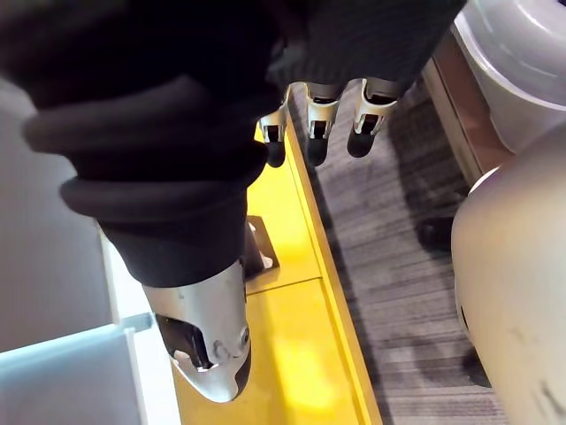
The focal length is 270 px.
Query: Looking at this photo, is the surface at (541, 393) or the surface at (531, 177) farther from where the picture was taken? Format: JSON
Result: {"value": "surface at (531, 177)"}
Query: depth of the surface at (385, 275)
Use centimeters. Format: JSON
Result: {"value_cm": 60.7}
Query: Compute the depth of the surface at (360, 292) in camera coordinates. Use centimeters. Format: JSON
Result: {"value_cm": 63.2}
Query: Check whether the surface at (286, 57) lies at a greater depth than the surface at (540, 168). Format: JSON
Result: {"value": false}
